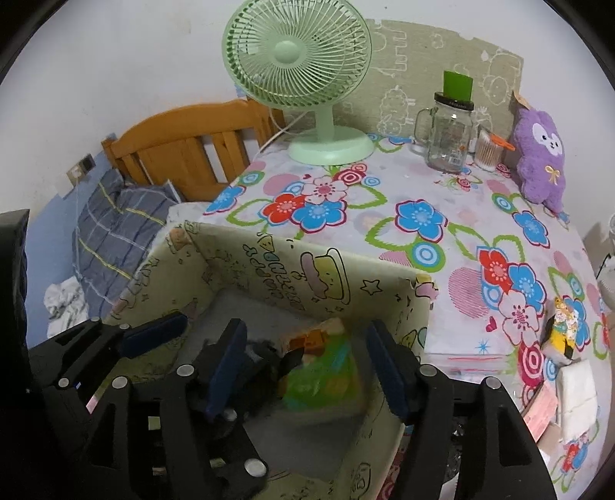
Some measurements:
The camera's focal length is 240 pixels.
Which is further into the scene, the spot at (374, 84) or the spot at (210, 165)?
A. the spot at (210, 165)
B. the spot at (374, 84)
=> A
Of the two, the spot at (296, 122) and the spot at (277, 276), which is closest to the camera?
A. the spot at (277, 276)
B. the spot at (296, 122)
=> A
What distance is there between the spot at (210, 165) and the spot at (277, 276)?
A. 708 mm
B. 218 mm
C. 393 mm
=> A
